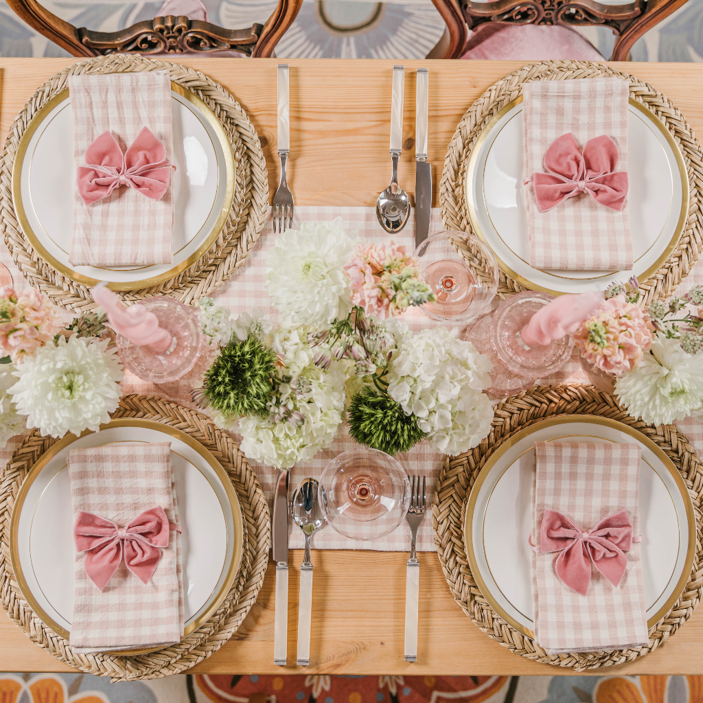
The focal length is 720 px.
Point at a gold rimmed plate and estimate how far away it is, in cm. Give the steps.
Position in the image: (196, 520)
Opposite edges: (12, 536), (239, 515)
Span in pixels = sqrt((239 - 12)^2 + (536 - 515)^2) = 228 px
Physical span ≈ 26.9 cm
Distance = focal length * physical span / span in pixels = 720 * 26.9 / 228 = 84.9 cm
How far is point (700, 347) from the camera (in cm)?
72.4
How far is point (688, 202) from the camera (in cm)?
86.9
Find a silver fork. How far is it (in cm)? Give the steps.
Position in the image: (413, 568)
Opposite edges: (409, 660), (417, 476)
Span in pixels = sqrt((417 - 409)^2 + (660 - 476)^2) = 184 px
Physical span ≈ 22.0 cm
Distance = focal length * physical span / span in pixels = 720 * 22.0 / 184 = 86.1 cm
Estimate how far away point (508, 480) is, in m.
0.860
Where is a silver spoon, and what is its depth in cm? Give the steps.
Position in the image: (309, 527)
Opposite edges: (304, 665), (307, 478)
Span in pixels = sqrt((307 - 304)^2 + (665 - 478)^2) = 187 px
Physical span ≈ 22.4 cm
Distance = focal length * physical span / span in pixels = 720 * 22.4 / 187 = 86.2 cm
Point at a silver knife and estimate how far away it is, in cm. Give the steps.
Position in the image: (281, 568)
Opposite edges: (280, 665), (281, 471)
Span in pixels = sqrt((281 - 280)^2 + (665 - 471)^2) = 194 px
Physical span ≈ 23.0 cm
Distance = focal length * physical span / span in pixels = 720 * 23.0 / 194 = 85.4 cm
